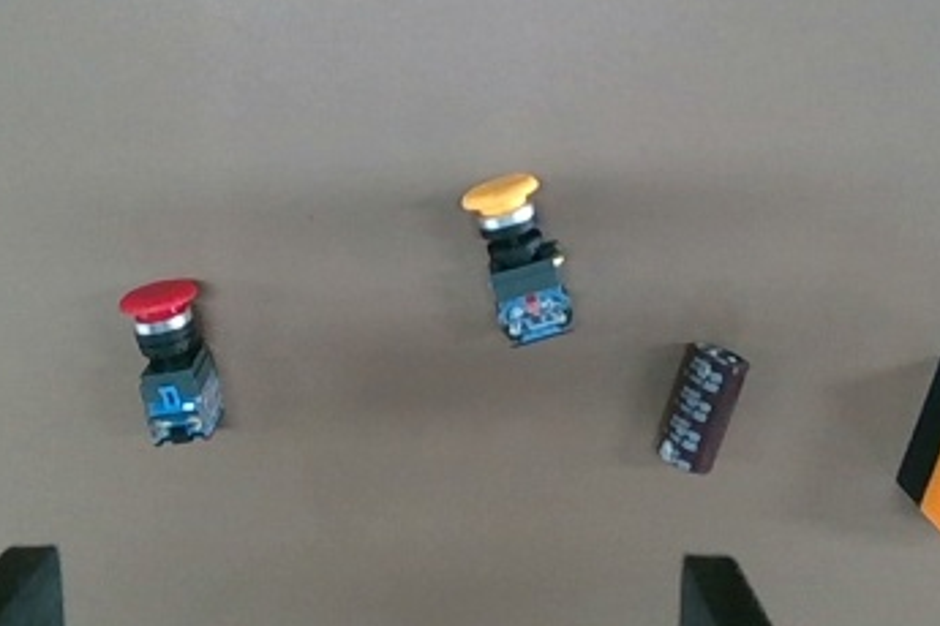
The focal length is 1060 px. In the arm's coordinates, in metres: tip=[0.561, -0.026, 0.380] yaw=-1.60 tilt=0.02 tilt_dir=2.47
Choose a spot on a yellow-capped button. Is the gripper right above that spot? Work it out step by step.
Yellow-capped button: at (502, 194)
Where the gripper would land: (433, 212)
Offset right in the picture ≈ 0.035 m
Offset up in the picture ≈ 0.013 m
Picture right, in the arm's axes = (cos(yaw), sin(yaw)) = (cos(-1.60), sin(-1.60)) = (-0.029, -1.000)
Picture up, in the arm's axes = (-sin(yaw), cos(yaw)) = (1.000, -0.029)
Move = offset right × picture right + offset up × picture up = 0.035 × (-0.029, -1.000) + 0.013 × (1.000, -0.029) = (0.012, -0.035) m
Goal = tip + move = (0.561, -0.026) + (0.012, -0.035) = (0.573, -0.061) m
Distance to move = √(0.012² + (-0.035)²) = 0.037 m
Lined up (within 0.02 m)? 0.037 ≥ 0.02, so no
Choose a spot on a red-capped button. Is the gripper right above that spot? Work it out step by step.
Red-capped button: at (162, 300)
Where the gripper would land: (433, 212)
Offset right in the picture ≈ -0.135 m
Offset up in the picture ≈ -0.038 m
Picture right, in the arm's axes = (cos(yaw), sin(yaw)) = (cos(-1.60), sin(-1.60)) = (-0.029, -1.000)
Picture up, in the arm's axes = (-sin(yaw), cos(yaw)) = (1.000, -0.029)
Move = offset right × picture right + offset up × picture up = -0.135 × (-0.029, -1.000) + (-0.038) × (1.000, -0.029) = (-0.034, 0.136) m
Goal = tip + move = (0.561, -0.026) + (-0.034, 0.136) = (0.527, 0.110) m
Distance to move = √((-0.034)² + 0.136²) = 0.140 m
Lined up (within 0.02 m)? 0.140 ≥ 0.02, so no
